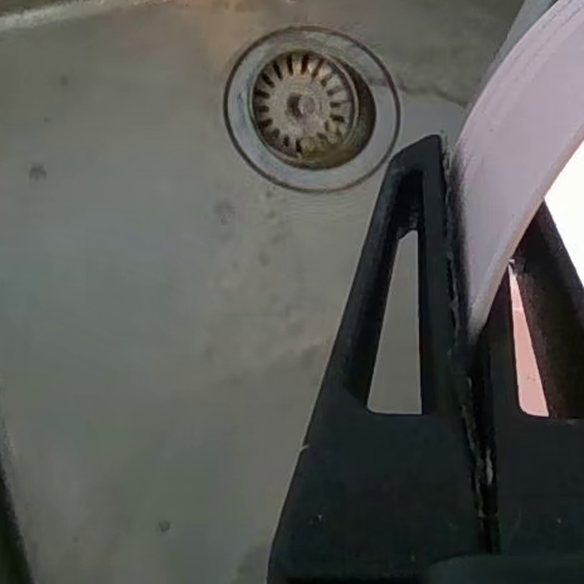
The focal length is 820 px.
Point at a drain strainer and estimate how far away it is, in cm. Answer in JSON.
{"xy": [312, 107], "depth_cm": 54.0}
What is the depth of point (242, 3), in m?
0.548
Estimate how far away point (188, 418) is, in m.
0.475
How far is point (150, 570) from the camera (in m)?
0.447
